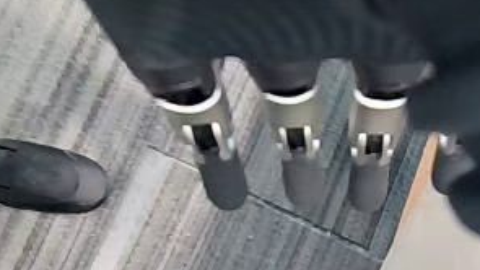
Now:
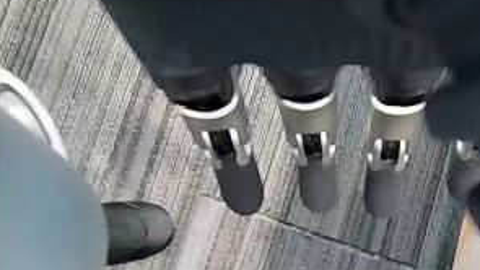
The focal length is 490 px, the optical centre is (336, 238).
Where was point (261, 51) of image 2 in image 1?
on the gripper
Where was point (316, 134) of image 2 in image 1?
moved
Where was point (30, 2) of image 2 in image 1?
out of view
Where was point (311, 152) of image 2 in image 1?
moved
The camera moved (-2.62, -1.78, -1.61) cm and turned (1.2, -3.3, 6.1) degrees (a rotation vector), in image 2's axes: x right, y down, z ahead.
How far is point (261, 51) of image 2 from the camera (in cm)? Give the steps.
Match in image 1: it moves with the camera, so can't triangulate
Estimated depth ≈ 8.8 cm
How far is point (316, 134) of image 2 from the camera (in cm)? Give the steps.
Match in image 1: it moved, so can't triangulate
Estimated depth ≈ 16.2 cm
